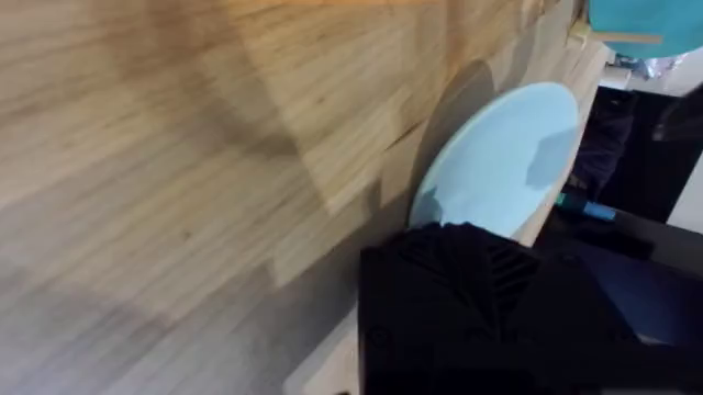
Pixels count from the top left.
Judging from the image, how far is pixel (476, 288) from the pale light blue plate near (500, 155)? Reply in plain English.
Straight-line distance, pixel (476, 288) to the pale light blue plate near (500, 155): 2.9in.
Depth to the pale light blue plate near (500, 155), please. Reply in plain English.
The distance between the lens and the pale light blue plate near (500, 155) is 7.6in.
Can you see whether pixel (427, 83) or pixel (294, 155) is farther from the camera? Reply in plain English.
In terms of distance to the camera, between pixel (427, 83) and pixel (294, 155) the larger belongs to pixel (427, 83).
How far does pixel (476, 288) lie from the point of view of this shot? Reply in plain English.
Pixel (476, 288) appears at a camera distance of 5.9in.
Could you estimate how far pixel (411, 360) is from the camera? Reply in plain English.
Pixel (411, 360) sits 4.7in from the camera.
